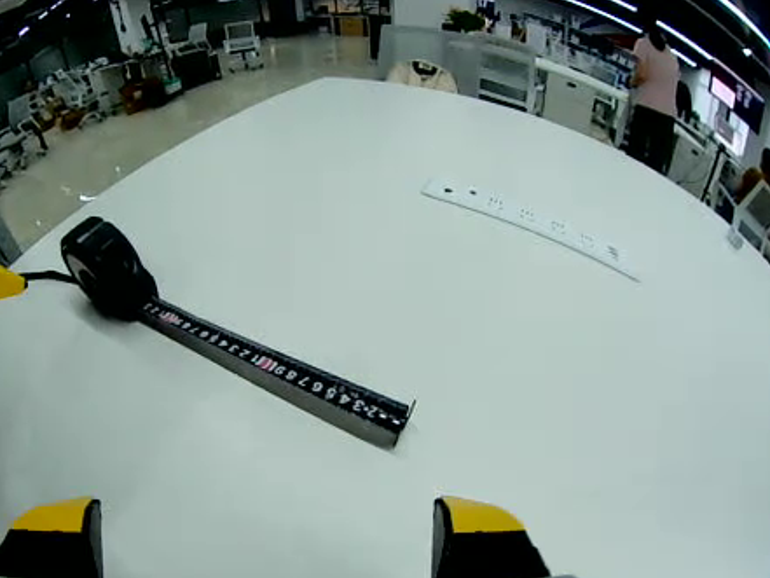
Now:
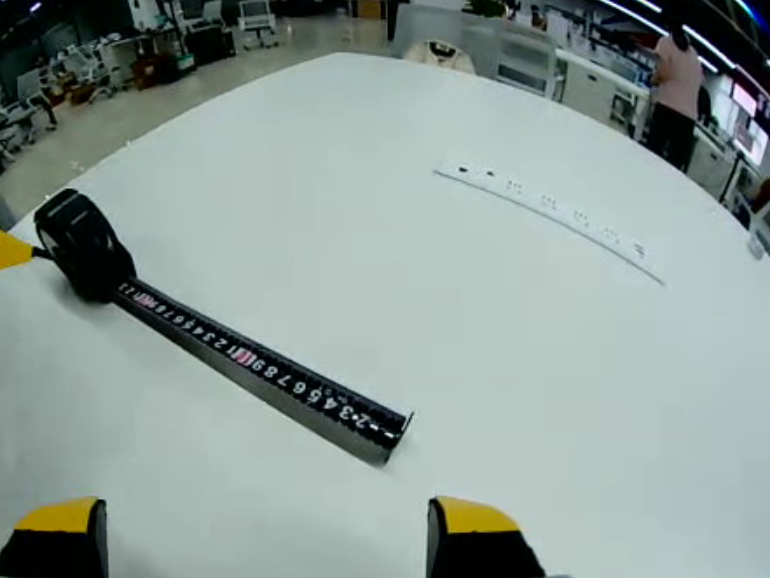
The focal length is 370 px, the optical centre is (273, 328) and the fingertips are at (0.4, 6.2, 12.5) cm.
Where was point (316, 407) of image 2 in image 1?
[333, 402]
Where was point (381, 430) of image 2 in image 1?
[389, 418]
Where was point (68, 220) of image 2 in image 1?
[98, 246]
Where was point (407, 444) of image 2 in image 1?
[414, 427]
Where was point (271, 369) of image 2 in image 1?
[291, 373]
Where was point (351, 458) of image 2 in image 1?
[363, 444]
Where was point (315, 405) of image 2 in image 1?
[331, 401]
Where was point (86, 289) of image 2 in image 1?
[112, 310]
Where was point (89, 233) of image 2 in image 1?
[118, 257]
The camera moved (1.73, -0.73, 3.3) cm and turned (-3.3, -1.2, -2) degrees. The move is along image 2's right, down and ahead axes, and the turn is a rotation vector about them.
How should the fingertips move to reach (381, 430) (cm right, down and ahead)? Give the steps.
Same point in image 1: (389, 418)
Lens distortion: small
With the camera's turn undone = (389, 418) rotated by (3.3, 1.2, 2) degrees = (393, 400)
Disparity in y = 400 - 430 = -30 px
Pixels from centre = 400 - 328 = 72 px
Depth = (focal length × move down - pixels from centre × move ahead) / disparity = (370 × (-0.73) - 72 × 3.3) / (-30) = (-270.1 - 237.6) / (-30) = -507.7 / (-30) = 16.9 cm
Right of the camera ≈ 5.3 cm
Down from the camera ≈ 5.0 cm
From the fingertips = (right, down, depth) - fingertips = (5.3, 5.0, 16.9) - (0.4, 6.2, 12.5) = (4.9, -1.2, 4.4) cm
Between the fingers? no
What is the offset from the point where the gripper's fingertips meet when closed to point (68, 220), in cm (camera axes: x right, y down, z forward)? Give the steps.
Same point in image 1: (98, 246)
Lens distortion: too large to triangulate
Depth ≈ 23.6 cm
Right of the camera ≈ -15.1 cm
Down from the camera ≈ -8.0 cm
From the fingertips = (right, down, depth) - fingertips = (-15.1, -8.0, 23.6) - (0.4, 6.2, 12.5) = (-15.5, -14.2, 11.1) cm
Between the fingers? no
